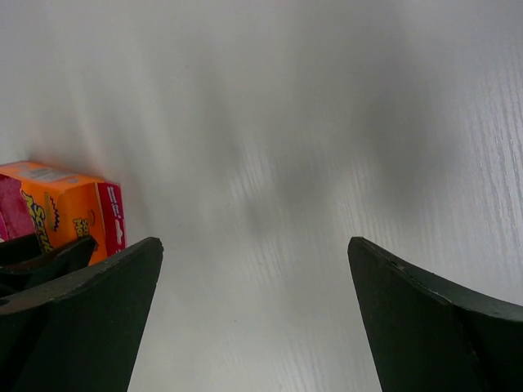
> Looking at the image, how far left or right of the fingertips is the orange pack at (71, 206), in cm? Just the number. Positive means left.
+16.0
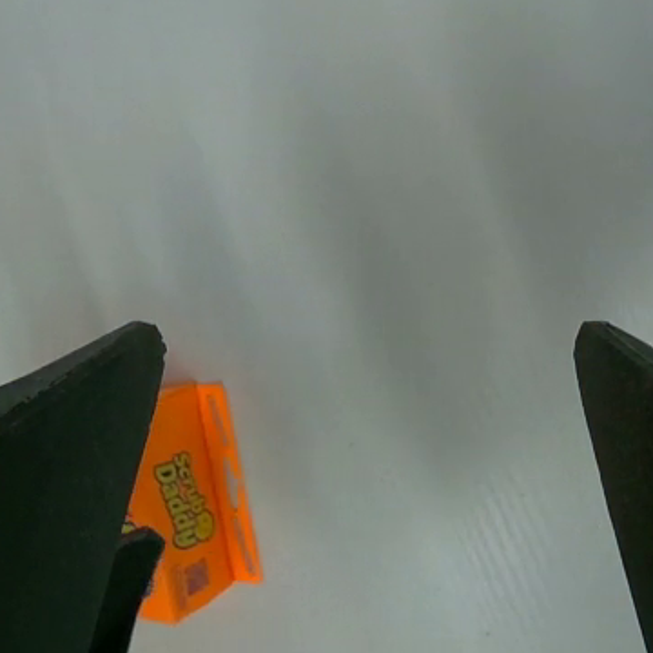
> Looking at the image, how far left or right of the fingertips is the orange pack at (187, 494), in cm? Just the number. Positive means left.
+8.8
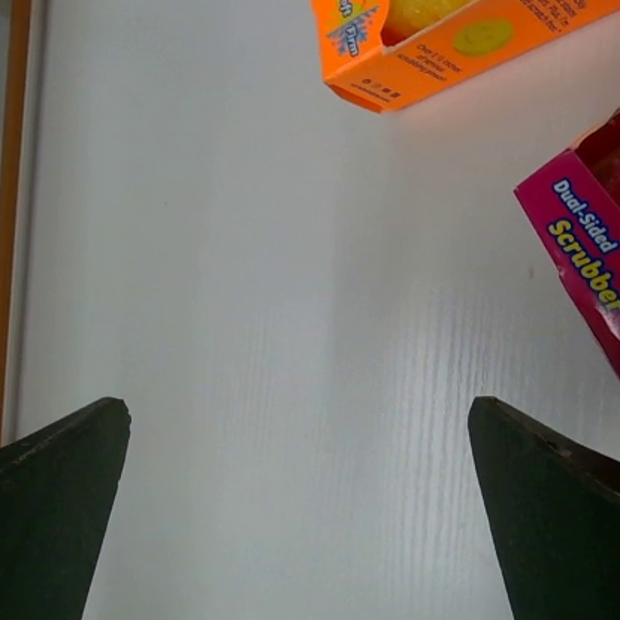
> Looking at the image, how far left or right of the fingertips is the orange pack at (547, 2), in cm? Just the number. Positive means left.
-7.3
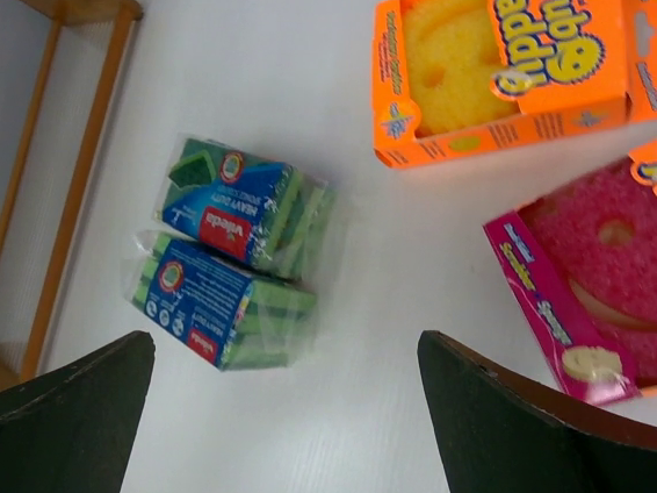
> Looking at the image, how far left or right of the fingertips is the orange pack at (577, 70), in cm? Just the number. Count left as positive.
-14.7
